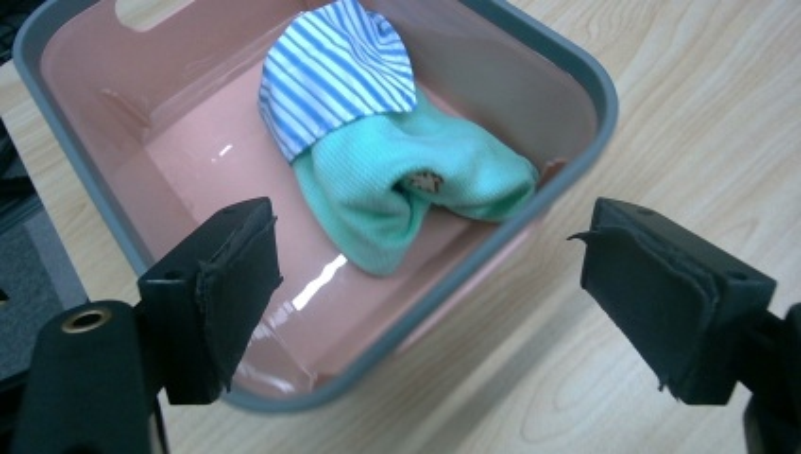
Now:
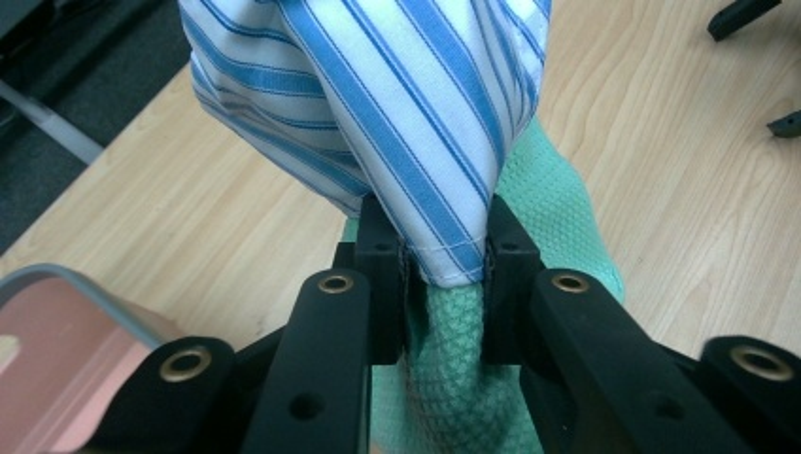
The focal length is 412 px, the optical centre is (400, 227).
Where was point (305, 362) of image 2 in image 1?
on the gripper
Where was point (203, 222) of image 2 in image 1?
out of view
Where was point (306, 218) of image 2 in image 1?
out of view
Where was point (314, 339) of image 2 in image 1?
on the gripper
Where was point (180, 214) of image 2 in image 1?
out of view
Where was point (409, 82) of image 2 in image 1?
out of view
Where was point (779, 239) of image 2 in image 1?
out of view
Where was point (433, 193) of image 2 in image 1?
out of view
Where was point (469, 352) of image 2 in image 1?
out of view
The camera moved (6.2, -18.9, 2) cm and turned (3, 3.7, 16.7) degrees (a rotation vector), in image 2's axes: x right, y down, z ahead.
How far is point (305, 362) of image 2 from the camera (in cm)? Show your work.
Same point in image 1: it moves with the camera, so can't triangulate
Estimated depth ≈ 5.8 cm
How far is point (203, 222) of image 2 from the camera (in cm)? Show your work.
Same point in image 1: out of view, so can't triangulate
Estimated depth ≈ 33.6 cm
